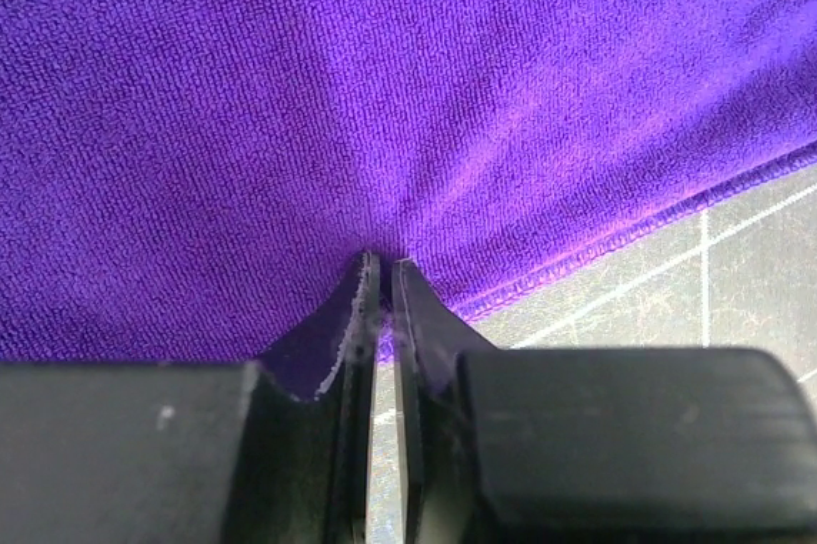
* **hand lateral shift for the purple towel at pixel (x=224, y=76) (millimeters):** 34 left
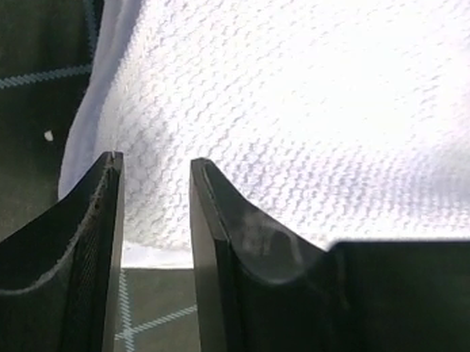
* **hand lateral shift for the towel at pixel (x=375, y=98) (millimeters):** 86 right
